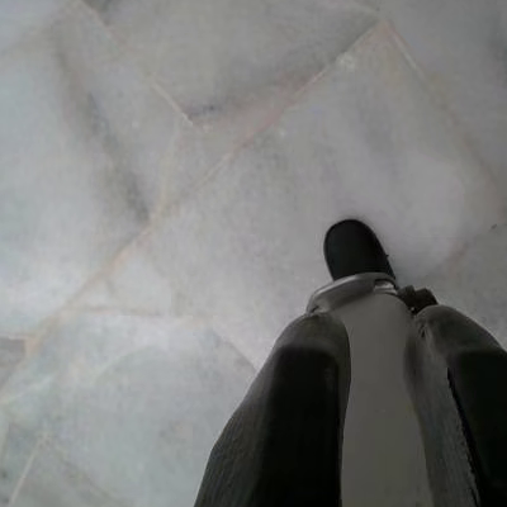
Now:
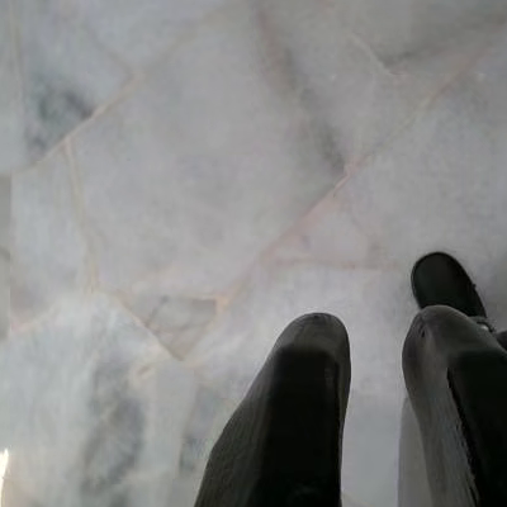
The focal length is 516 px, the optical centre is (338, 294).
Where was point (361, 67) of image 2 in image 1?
[164, 117]
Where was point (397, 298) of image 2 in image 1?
[203, 347]
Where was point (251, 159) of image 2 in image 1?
[55, 201]
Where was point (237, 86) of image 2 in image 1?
[38, 127]
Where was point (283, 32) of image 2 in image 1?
[84, 74]
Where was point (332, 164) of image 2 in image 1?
[137, 212]
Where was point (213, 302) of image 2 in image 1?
[21, 342]
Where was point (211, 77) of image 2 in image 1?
[10, 115]
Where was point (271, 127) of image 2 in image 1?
[75, 171]
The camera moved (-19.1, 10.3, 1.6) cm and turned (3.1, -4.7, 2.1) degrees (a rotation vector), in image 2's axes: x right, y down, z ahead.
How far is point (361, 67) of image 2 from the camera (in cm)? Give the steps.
Match in image 1: (164, 117)
Lens distortion: small
Corrected for the turn = (164, 117) rotated by (-3.1, 4.7, -2.1) degrees = (207, 157)
Disparity in x = 207 - 361 = -154 px
Pixels from centre = 207 - 338 = -131 px
Depth = (focal length · move right - pixels from centre · move ahead) / disparity = (516 · (-19.1) - (-131) · 1.6) / (-154) = (-9855.6 - (-209.6)) / (-154) = -9646 / (-154) = 62.6 cm
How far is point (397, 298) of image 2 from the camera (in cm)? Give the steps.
Match in image 1: (203, 347)
Lens distortion: small
Corrected for the turn = (203, 347) rotated by (-3.1, 4.7, -2.1) degrees = (249, 378)
Disparity in x = 249 - 397 = -148 px
Pixels from centre = 249 - 338 = -89 px
Depth = (focal length · move right - pixels from centre · move ahead) / disparity = (516 · (-19.1) - (-89) · 1.6) / (-148) = (-9855.6 - (-142.4)) / (-148) = -9713.2 / (-148) = 65.6 cm
